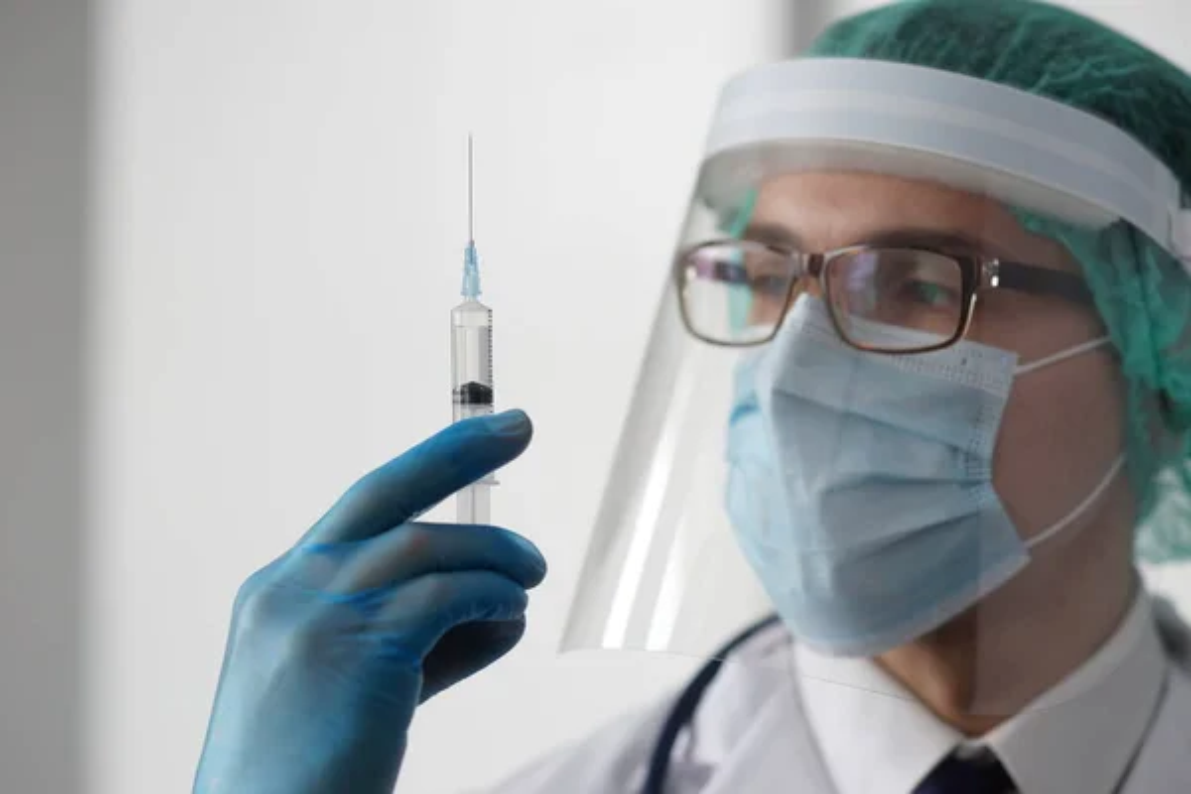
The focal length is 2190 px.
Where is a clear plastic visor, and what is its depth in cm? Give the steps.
Pixel: (868, 445)
Edge pixels: (685, 223), (1070, 695)
Span in pixels = √((1070 − 685)² + (695 − 223)²) = 609 px
Actual span ≈ 23.3 cm
Depth = focal length × actual span / span in pixels = 2190 × 23.3 / 609 = 83.8 cm
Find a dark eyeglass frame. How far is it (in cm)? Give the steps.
Pixel: (824, 263)
Edge pixels: (677, 286), (1086, 286)
Span in pixels = 1086 − 677 = 409 px
Actual span ≈ 15.5 cm
Depth = focal length × actual span / span in pixels = 2190 × 15.5 / 409 = 83.0 cm
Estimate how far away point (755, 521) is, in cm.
83.9
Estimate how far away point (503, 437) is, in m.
0.93
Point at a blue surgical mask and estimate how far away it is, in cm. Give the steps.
Pixel: (874, 483)
Edge pixels: (818, 300), (910, 638)
Span in pixels = √((910 − 818)² + (638 − 300)²) = 350 px
Actual span ≈ 13.3 cm
Depth = focal length × actual span / span in pixels = 2190 × 13.3 / 350 = 83.2 cm
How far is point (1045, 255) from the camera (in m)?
0.83
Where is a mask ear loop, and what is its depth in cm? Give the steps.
Pixel: (1062, 356)
Edge pixels: (1017, 372), (1110, 340)
Span in pixels = √((1110 − 1017)² + (372 − 340)²) = 98 px
Actual span ≈ 3.8 cm
Depth = focal length × actual span / span in pixels = 2190 × 3.8 / 98 = 84.9 cm
